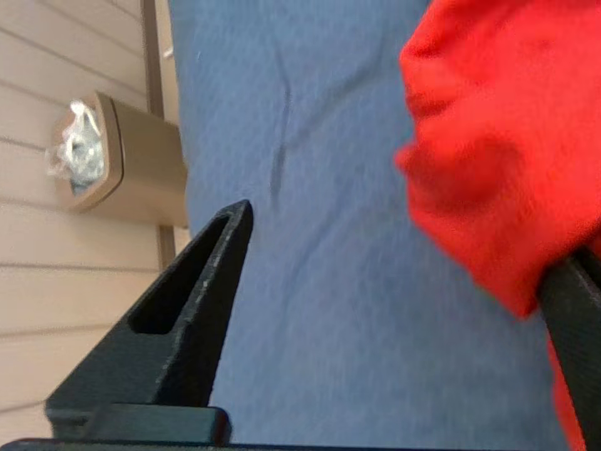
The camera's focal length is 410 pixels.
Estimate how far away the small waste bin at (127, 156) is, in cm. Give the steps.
True size ≈ 25.9 cm
Endpoints: (119, 217), (135, 109)
Size in pixels = √((135 - 119)² + (217 - 109)²) = 109 px
Distance from the camera = focal length × true size / size in pixels = 410 × 25.9 / 109 = 97.4 cm
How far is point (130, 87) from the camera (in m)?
1.134
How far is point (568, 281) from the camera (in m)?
0.095
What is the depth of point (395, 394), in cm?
15.1
